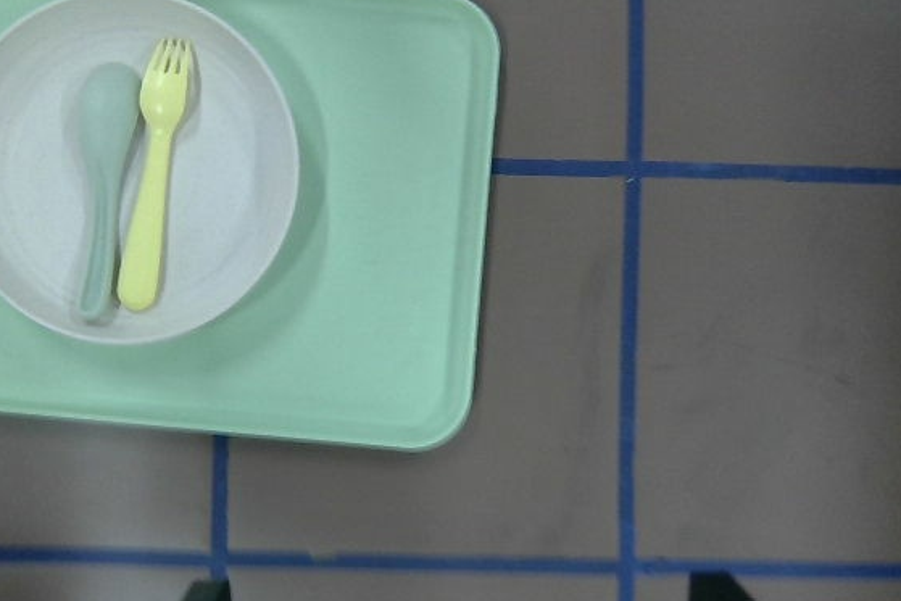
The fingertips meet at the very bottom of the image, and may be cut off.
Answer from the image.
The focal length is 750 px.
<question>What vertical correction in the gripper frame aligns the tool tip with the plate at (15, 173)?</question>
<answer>up 11.8 centimeters</answer>
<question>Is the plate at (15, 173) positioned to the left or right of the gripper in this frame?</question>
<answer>left</answer>
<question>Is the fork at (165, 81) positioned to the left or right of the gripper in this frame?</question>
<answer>left</answer>
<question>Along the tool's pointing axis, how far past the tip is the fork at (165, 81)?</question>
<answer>29.0 centimeters</answer>
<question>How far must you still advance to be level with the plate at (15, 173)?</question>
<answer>29.1 centimeters</answer>
